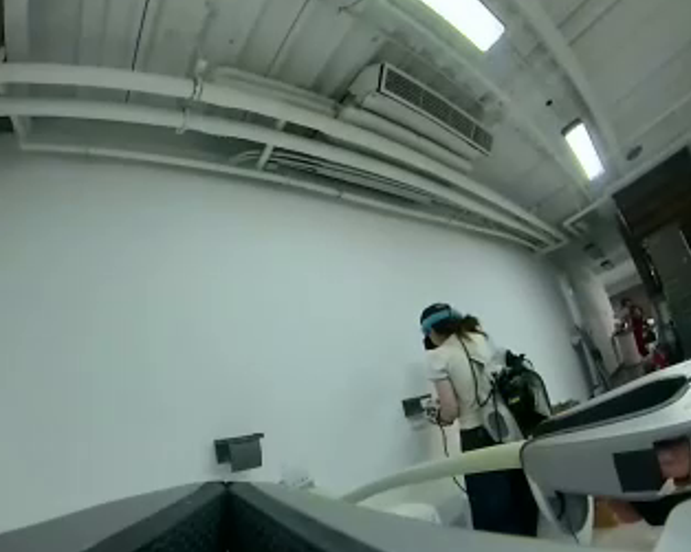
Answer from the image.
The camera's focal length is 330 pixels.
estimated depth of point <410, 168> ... 96.5in
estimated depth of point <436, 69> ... 81.3in
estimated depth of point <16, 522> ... 20.7in
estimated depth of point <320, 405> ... 58.7in
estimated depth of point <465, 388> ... 56.7in
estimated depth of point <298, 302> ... 66.6in
